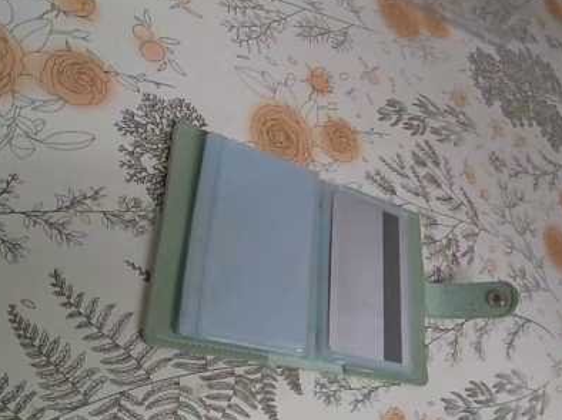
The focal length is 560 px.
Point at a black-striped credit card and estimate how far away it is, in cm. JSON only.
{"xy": [367, 309], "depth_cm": 28.6}
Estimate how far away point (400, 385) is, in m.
0.30
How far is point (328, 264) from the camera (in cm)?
27.9
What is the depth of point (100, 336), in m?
0.21
